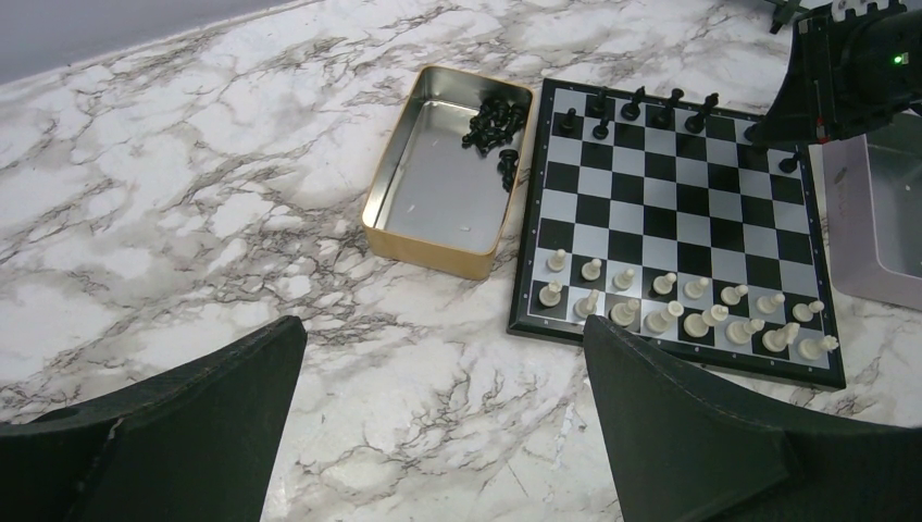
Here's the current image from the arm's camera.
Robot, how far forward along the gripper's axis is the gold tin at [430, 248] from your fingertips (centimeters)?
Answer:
18.1 cm from the fingertips.
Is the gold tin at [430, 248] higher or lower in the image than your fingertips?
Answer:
In the image, the gold tin at [430, 248] appears higher than the fingertips.
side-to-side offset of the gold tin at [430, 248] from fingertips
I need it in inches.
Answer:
Around 0.8 in left.
